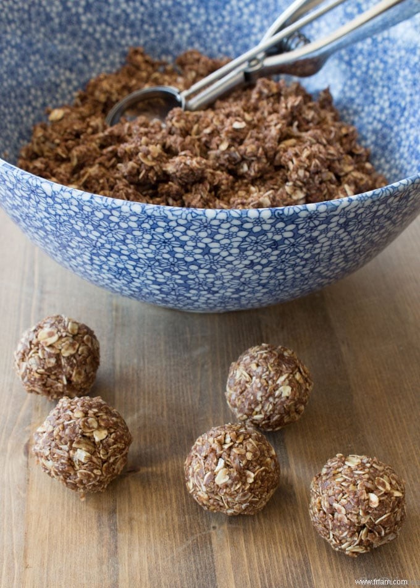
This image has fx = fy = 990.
[request] Could you estimate how far the chocolate oat ball seen at (357, 504) is from the camera?
[reply] 38.3 centimetres
[request] What would you say the width of the chocolate oat ball seen at (357, 504) is?
[reply] 3.8 centimetres
